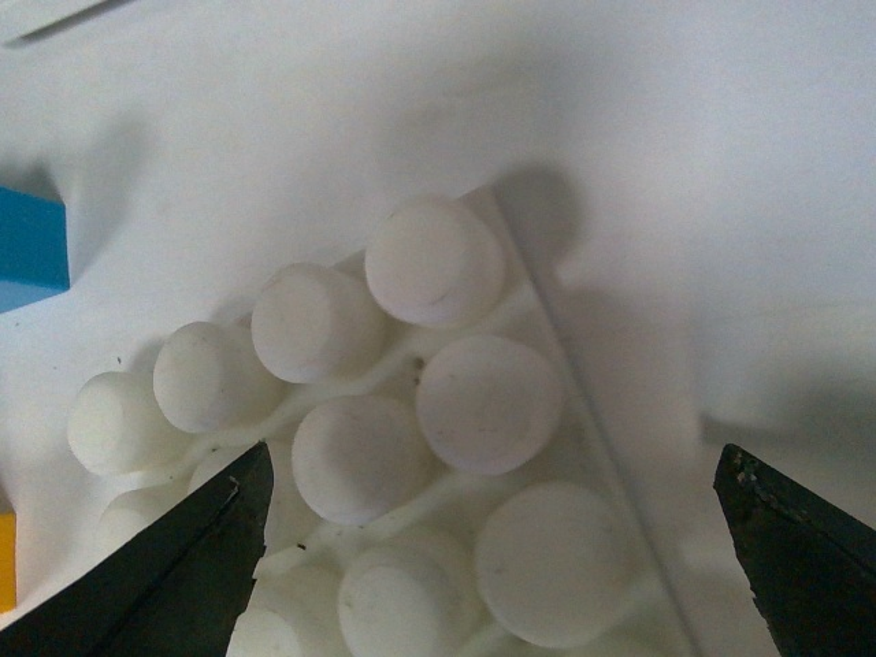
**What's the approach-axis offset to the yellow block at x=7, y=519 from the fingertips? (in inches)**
~2.3 inches

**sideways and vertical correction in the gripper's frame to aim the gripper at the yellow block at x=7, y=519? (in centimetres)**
left by 16.4 centimetres; down by 8.6 centimetres

